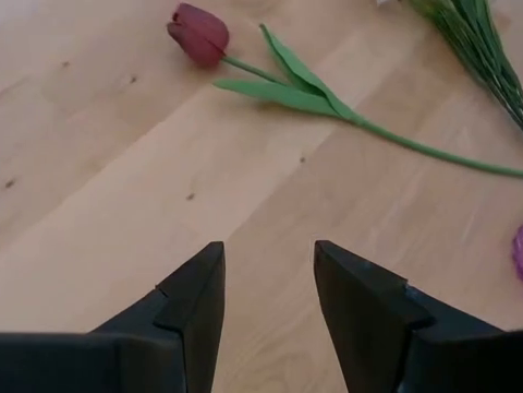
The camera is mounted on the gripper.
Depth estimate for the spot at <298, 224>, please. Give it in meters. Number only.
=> 0.248
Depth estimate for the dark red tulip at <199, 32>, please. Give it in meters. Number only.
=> 0.253
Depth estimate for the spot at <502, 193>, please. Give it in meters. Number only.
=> 0.286
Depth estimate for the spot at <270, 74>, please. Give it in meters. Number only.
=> 0.283
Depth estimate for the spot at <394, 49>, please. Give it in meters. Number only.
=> 0.316
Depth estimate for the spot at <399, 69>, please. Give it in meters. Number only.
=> 0.310
